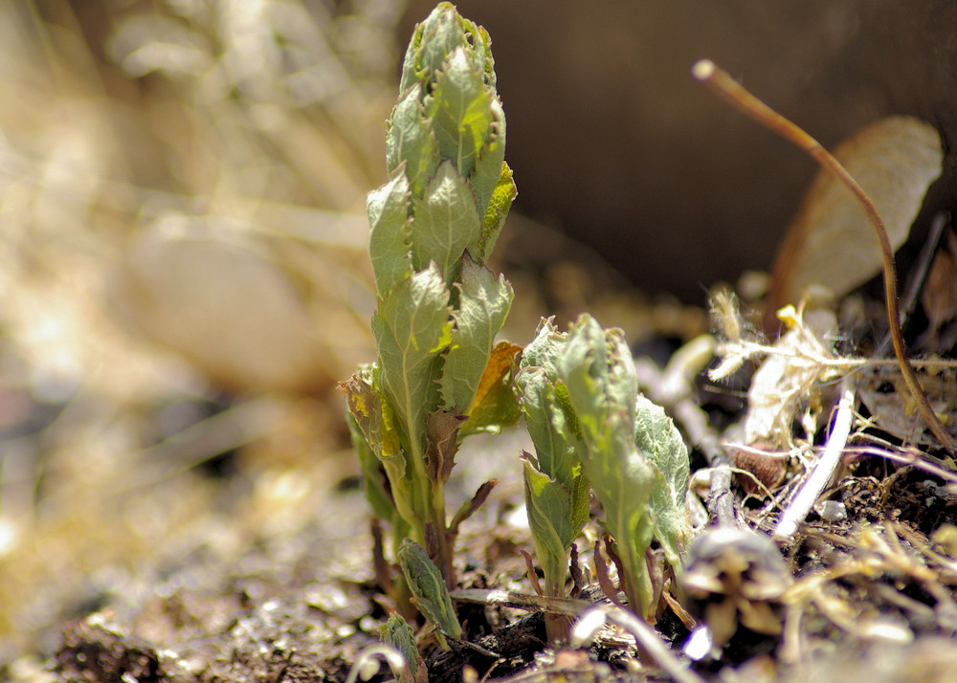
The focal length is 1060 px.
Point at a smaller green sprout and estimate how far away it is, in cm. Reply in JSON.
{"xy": [602, 452], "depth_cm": 11.8}
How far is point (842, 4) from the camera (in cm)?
18.3
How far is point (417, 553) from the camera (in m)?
0.135
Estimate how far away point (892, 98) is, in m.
0.174
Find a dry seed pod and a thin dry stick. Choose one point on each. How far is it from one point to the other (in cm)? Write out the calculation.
Dry seed pod: pixel (842, 217), depth ≈ 17.8 cm
Thin dry stick: pixel (819, 469), depth ≈ 13.6 cm
Gap across the image ≈ 4.1 cm
Depth gap = 17.8 - 13.6 = 4.2 cm
Distance = √(gap across the image² + depth gap²) = √(4.1² + 4.2²) = 5.9 cm
